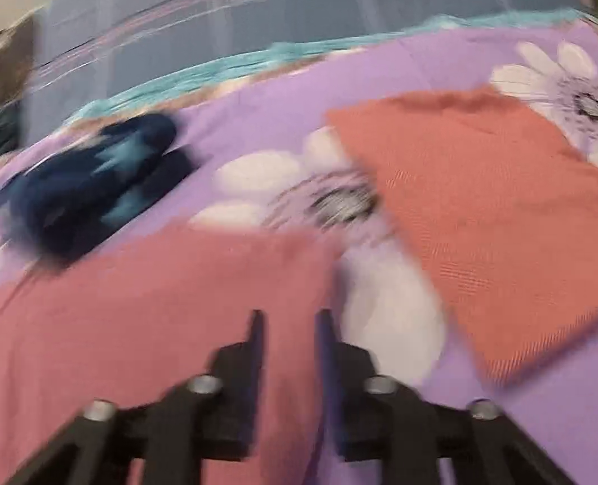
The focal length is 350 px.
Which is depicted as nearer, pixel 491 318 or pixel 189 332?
pixel 491 318

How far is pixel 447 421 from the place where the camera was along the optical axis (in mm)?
72

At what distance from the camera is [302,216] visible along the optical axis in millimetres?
234

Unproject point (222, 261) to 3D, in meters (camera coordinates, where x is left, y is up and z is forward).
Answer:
(0.047, -0.012, 0.209)

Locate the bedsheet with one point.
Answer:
[597, 409]

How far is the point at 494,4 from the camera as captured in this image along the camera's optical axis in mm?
521

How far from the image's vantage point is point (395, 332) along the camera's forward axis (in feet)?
0.51

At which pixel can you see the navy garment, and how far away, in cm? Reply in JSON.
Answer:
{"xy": [90, 184], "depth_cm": 28.1}

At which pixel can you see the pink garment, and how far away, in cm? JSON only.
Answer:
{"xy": [129, 324], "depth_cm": 19.9}

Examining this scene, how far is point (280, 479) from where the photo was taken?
0.398 ft

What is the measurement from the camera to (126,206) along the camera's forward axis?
1.005ft

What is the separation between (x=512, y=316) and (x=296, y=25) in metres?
0.67

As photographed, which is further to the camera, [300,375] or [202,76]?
[202,76]

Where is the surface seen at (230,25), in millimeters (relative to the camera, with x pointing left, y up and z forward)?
(139, 453, 609)

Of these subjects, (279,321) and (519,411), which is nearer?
(519,411)

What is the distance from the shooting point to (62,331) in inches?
8.34

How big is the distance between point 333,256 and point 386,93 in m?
0.23

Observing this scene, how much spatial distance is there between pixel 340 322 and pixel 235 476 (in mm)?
90

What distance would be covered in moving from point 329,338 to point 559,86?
0.41 meters

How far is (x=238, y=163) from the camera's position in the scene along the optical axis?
0.30m

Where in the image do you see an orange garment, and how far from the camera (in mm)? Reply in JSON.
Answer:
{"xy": [513, 223], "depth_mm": 171}
